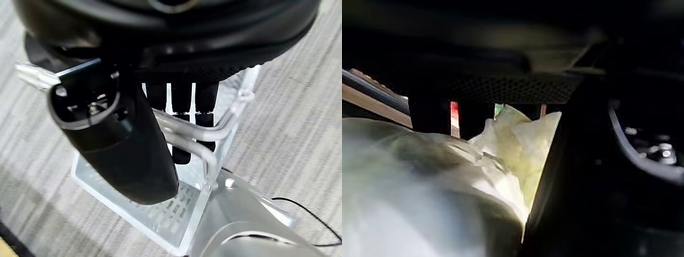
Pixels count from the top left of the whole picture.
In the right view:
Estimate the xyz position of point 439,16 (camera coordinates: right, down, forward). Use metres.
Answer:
(-0.011, -0.017, 0.048)

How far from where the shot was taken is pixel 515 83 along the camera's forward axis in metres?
0.073

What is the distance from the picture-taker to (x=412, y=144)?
81 millimetres

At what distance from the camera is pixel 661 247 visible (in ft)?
0.154

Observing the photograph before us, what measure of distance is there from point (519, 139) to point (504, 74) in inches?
2.53

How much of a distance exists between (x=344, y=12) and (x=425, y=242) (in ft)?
0.154

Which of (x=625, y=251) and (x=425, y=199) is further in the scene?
(x=425, y=199)

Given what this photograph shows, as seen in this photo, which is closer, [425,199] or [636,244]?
[636,244]

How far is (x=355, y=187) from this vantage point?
0.066m

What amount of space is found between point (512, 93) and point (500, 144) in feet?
0.158

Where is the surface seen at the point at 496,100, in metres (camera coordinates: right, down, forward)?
(-0.005, -0.007, 0.082)

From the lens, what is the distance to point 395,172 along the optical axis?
72mm

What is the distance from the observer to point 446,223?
6.7cm

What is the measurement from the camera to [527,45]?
0.052 metres

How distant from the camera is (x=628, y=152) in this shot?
45 millimetres

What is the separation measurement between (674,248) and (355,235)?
0.063 meters
